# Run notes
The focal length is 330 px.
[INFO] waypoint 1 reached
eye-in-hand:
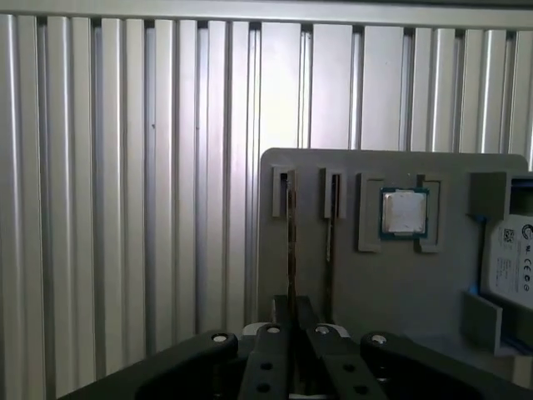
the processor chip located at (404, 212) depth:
23.6 cm
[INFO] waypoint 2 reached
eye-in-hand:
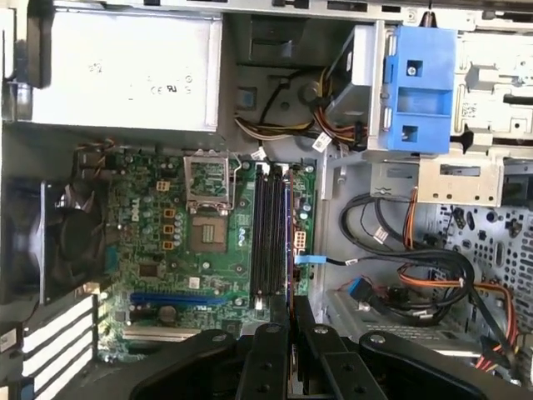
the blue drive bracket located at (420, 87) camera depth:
21.7 cm
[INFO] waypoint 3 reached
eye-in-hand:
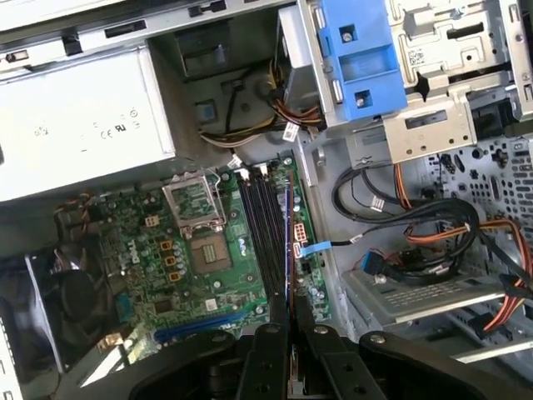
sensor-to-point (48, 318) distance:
23.5 cm
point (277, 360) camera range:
9.1 cm
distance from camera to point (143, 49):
22.2 cm
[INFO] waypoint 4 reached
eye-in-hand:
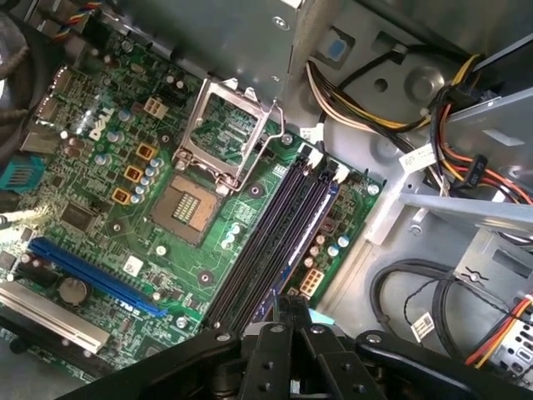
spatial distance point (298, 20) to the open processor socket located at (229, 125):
14.0 cm
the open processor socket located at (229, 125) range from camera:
23.6 cm
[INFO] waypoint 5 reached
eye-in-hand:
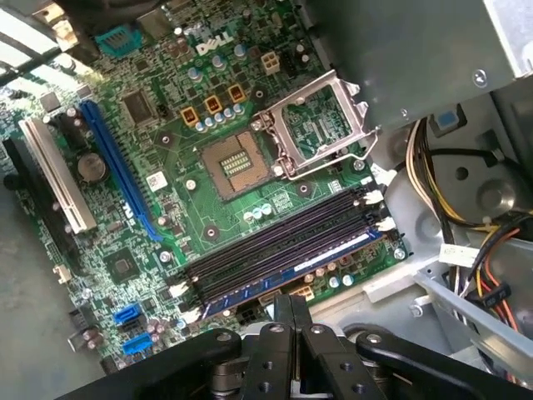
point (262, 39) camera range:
23.1 cm
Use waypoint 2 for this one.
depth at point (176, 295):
38.1 cm
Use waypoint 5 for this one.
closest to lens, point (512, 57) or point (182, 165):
Point (512, 57)
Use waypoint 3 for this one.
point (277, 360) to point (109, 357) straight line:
33.9 cm
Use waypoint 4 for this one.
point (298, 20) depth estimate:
10.1 cm
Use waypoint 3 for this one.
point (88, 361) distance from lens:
31.5 cm
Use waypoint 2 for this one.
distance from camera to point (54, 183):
23.9 cm
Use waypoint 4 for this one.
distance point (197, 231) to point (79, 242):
9.0 cm
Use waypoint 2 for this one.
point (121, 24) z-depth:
22.4 cm
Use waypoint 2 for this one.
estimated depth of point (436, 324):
30.6 cm
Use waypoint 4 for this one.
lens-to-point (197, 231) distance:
23.9 cm
